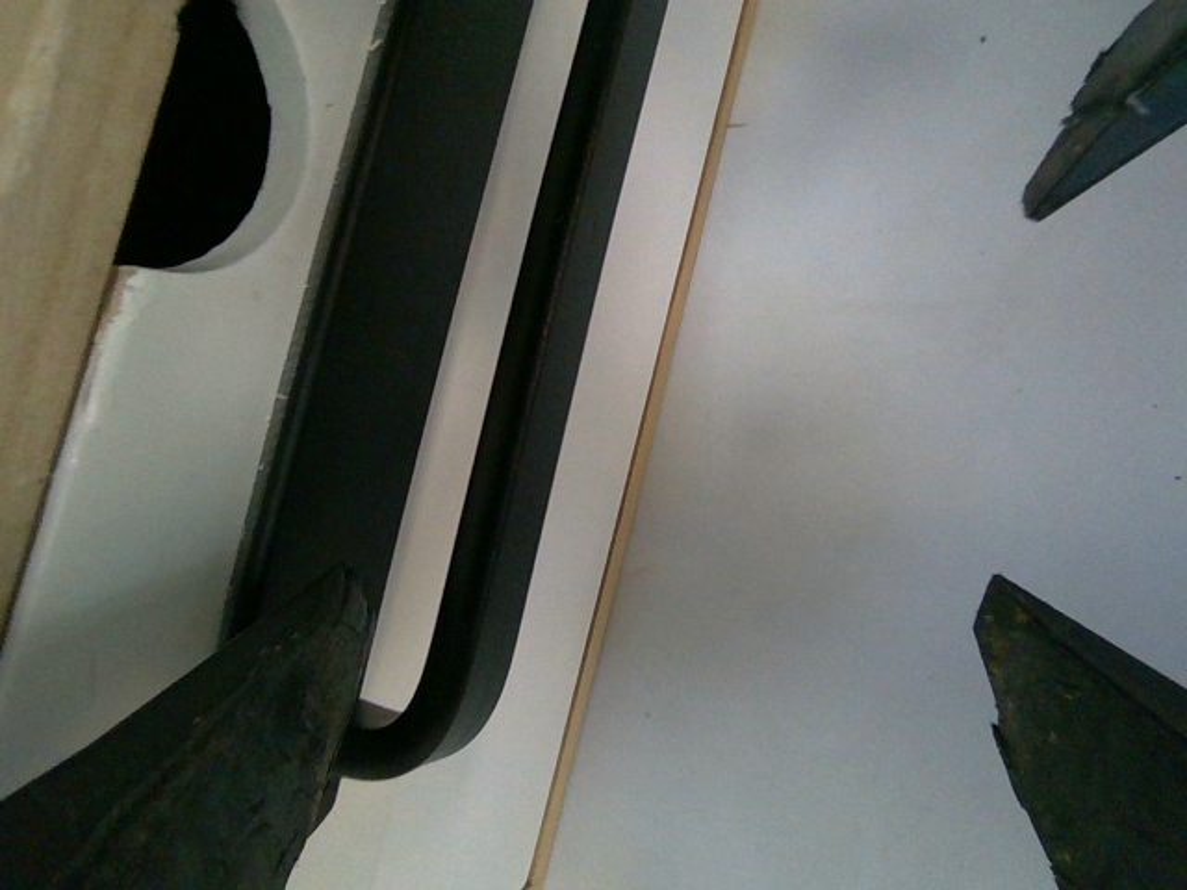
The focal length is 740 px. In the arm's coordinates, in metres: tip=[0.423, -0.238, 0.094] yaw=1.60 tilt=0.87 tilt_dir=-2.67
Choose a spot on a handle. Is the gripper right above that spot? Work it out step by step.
Handle: pixel (538, 371)
Where the gripper would land: (832, 628)
Gap right in the image ≈ -0.008 m
Gap up in the image ≈ 0.030 m
Image right, in the arm's axes = (cos(yaw), sin(yaw)) = (cos(1.60), sin(1.60)) = (-0.029, 1.000)
Image up, in the arm's axes = (-sin(yaw), cos(yaw)) = (-1.000, -0.029)
Move = gap right × image right + gap up × image up = -0.008 × (-0.029, 1.000) + 0.030 × (-1.000, -0.029) = (-0.030, -0.009) m
Goal = tip + move = (0.423, -0.238) + (-0.030, -0.009) = (0.393, -0.247) m
Distance to move = √((-0.030)² + (-0.009)²) = 0.031 m
Lined up (within 0.02 m)? 0.031 ≥ 0.02, so no
